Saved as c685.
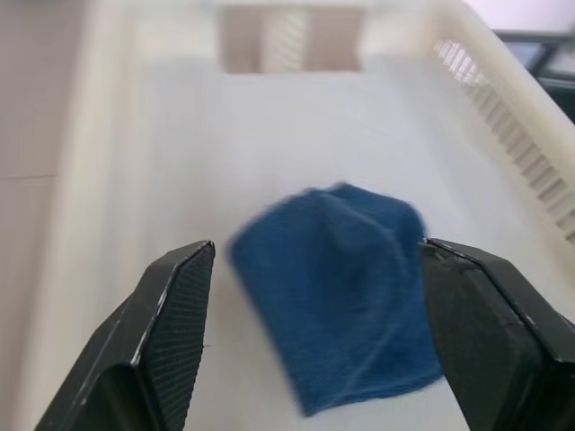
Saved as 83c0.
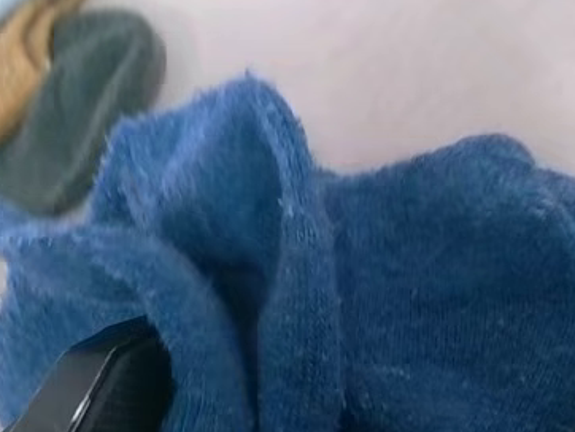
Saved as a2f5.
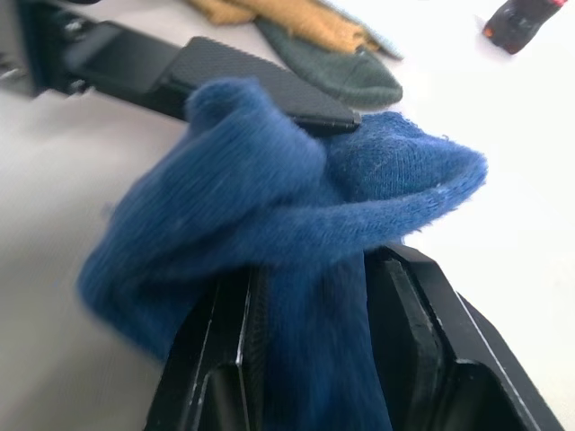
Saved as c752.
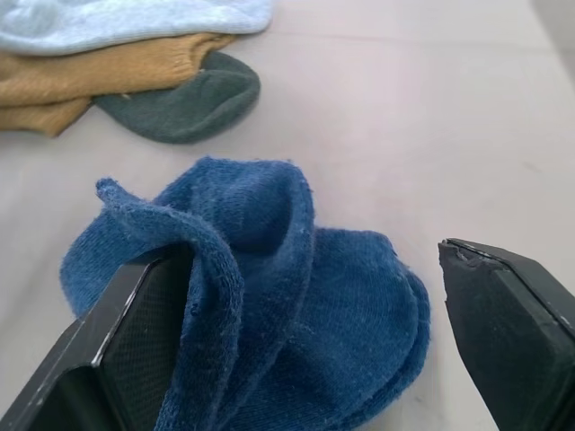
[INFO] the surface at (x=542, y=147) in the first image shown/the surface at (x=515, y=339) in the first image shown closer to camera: The surface at (x=515, y=339) in the first image shown.
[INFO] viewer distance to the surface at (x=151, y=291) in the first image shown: 6.8 centimeters.
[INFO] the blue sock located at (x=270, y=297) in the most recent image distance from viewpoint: 9.7 centimeters.
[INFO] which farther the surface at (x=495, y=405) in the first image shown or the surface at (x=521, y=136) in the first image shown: The surface at (x=521, y=136) in the first image shown.
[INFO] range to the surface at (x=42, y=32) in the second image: 22.0 centimeters.
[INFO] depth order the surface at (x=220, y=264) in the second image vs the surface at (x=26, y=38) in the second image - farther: The surface at (x=26, y=38) in the second image.
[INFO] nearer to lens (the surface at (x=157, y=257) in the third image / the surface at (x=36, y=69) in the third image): The surface at (x=157, y=257) in the third image.
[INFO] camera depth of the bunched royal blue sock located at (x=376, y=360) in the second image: 9.0 centimeters.
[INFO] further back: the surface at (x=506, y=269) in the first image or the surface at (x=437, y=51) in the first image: The surface at (x=437, y=51) in the first image.
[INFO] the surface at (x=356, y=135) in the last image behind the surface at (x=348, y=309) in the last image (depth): 7.7 centimeters.
